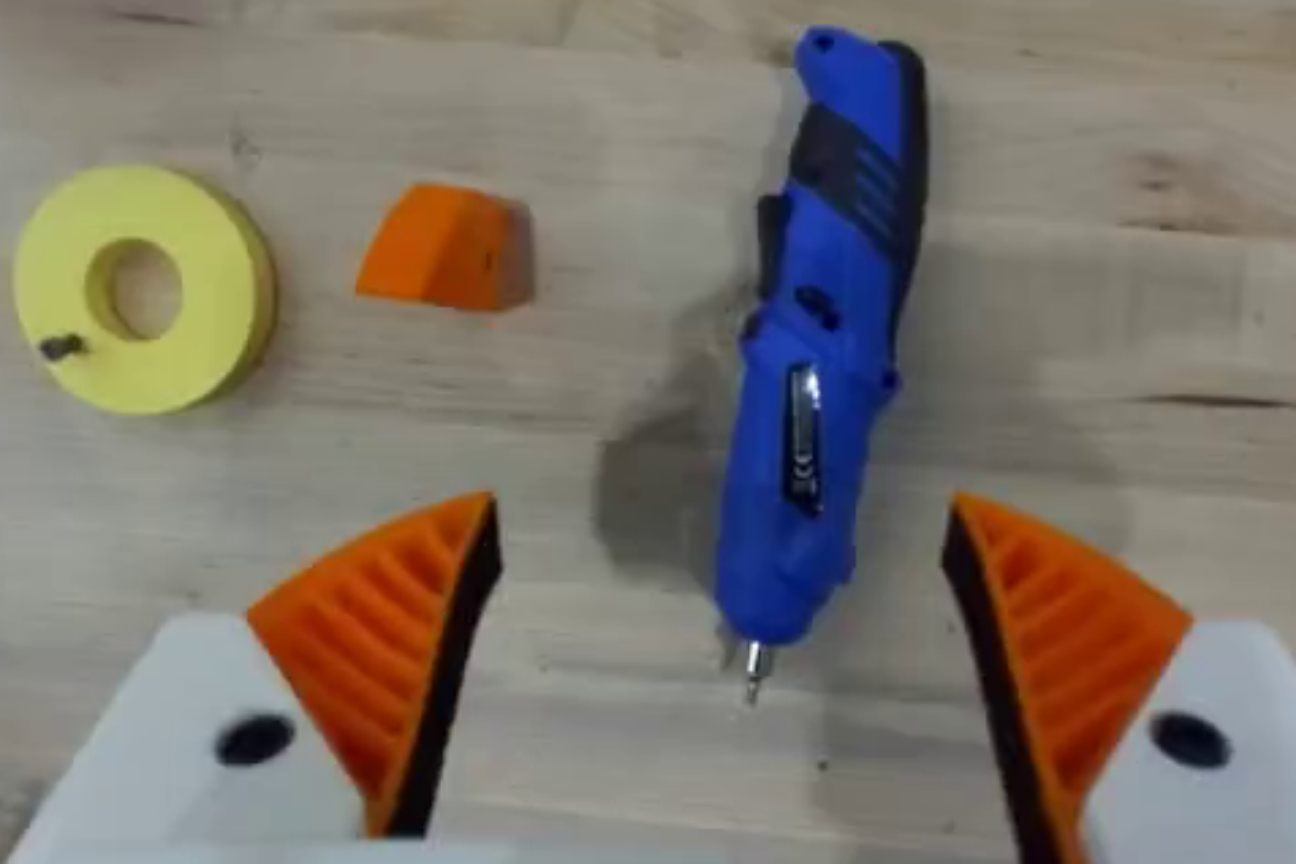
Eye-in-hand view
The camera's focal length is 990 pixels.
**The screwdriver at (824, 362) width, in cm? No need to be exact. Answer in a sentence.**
The screwdriver at (824, 362) is roughly 5 centimeters across.

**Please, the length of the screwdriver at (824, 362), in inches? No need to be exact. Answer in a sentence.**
Lengthwise, the screwdriver at (824, 362) comes in at around 9 inches.

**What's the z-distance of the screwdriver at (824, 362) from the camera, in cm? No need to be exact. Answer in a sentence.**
The screwdriver at (824, 362) has a depth from the camera of 32 centimeters.

